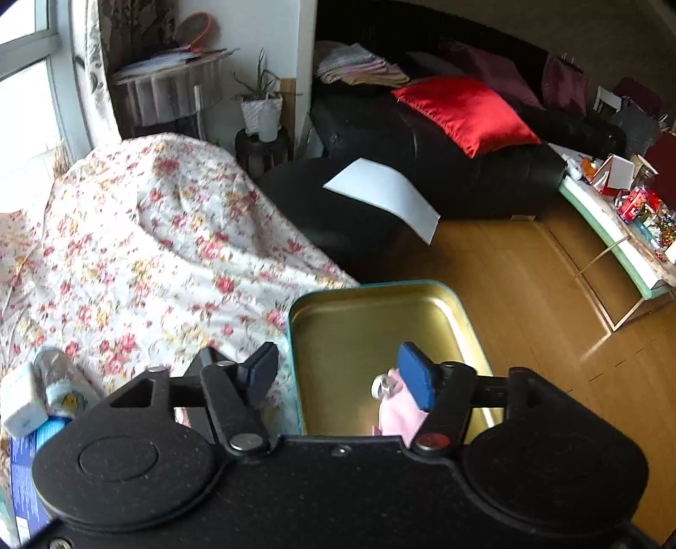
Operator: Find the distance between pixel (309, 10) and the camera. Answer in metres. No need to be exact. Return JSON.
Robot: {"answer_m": 0.72}
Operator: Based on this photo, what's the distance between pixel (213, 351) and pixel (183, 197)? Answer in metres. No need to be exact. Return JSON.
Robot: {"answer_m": 0.32}
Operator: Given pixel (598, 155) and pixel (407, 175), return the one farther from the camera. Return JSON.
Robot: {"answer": "pixel (598, 155)"}
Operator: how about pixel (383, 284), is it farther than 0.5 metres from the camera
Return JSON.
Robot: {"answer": false}
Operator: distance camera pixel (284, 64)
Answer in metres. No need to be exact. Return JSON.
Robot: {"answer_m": 0.86}
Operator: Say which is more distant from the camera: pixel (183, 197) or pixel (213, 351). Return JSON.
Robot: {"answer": "pixel (183, 197)"}
